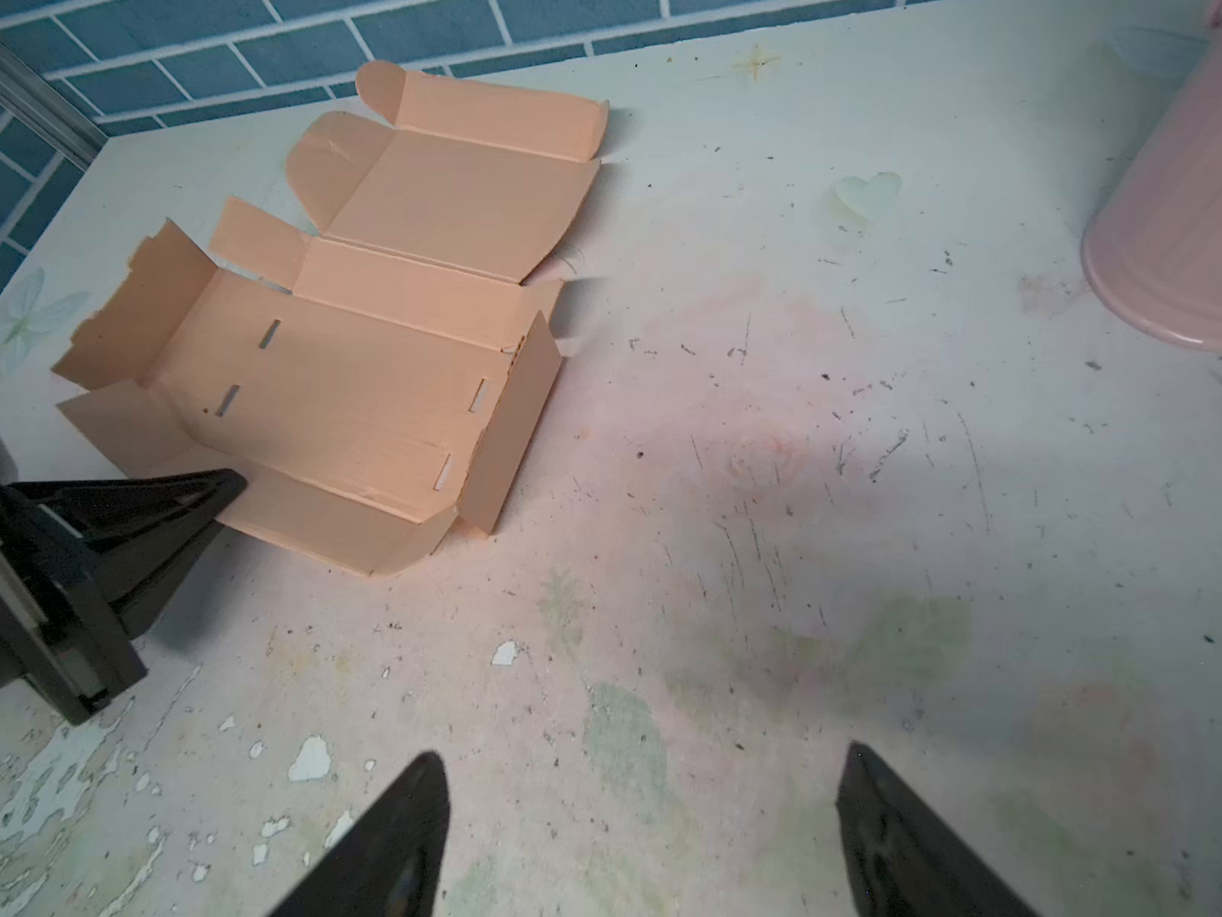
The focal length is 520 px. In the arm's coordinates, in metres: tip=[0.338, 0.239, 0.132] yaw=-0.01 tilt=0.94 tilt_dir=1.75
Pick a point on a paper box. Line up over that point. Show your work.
Paper box: pixel (365, 333)
Going straight down, the gripper lands at: (711, 757)
Error right in the image ≈ -0.192 m
Error up in the image ≈ 0.218 m
Image right, in the arm's axes = (cos(yaw), sin(yaw)) = (cos(-0.01), sin(-0.01)) = (1.000, -0.010)
Image up, in the arm's axes = (-sin(yaw), cos(yaw)) = (0.010, 1.000)
Move = error right × image right + error up × image up = -0.192 × (1.000, -0.010) + 0.218 × (0.010, 1.000) = (-0.190, 0.220) m
Goal = tip + move = (0.338, 0.239) + (-0.190, 0.220) = (0.148, 0.459) m
Length of the move = √((-0.190)² + 0.220²) = 0.291 m
Lined up already (within 0.02 m)? 0.291 ≥ 0.02, so no
